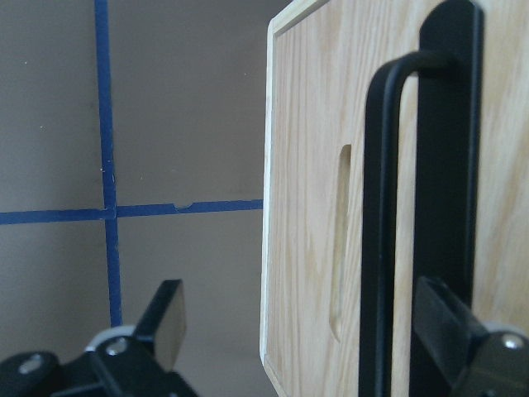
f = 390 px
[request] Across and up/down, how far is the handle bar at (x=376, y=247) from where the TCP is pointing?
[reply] 1.1 inches right and 1.0 inches up
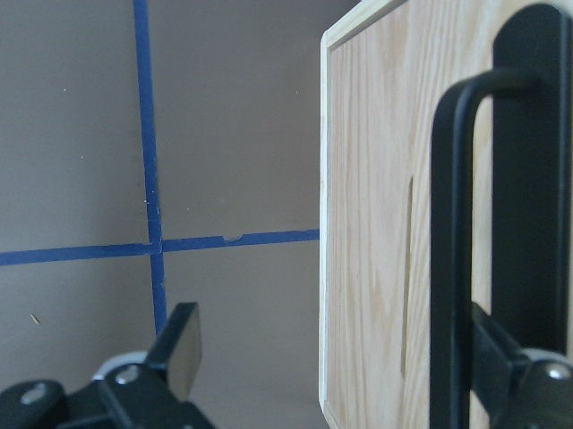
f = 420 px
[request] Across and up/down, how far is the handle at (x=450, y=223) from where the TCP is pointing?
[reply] 1.5 inches right and 1.6 inches up
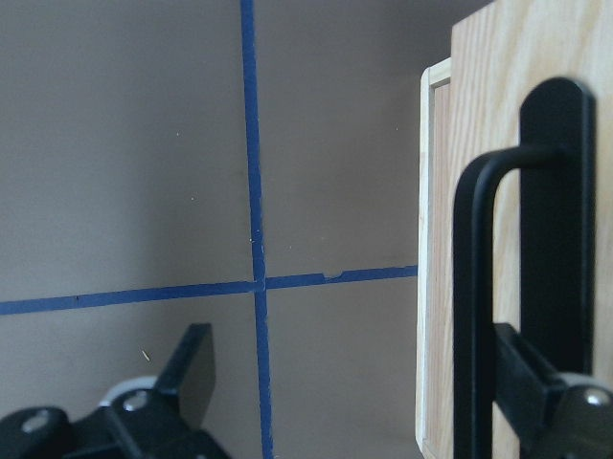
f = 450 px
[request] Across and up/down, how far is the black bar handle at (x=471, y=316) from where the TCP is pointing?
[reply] 1.4 inches right and 0.7 inches up
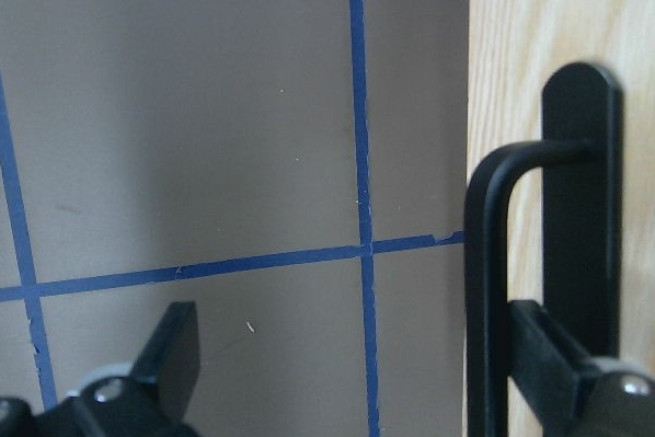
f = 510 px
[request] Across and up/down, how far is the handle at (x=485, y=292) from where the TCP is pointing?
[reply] 1.3 inches right and 0.7 inches up
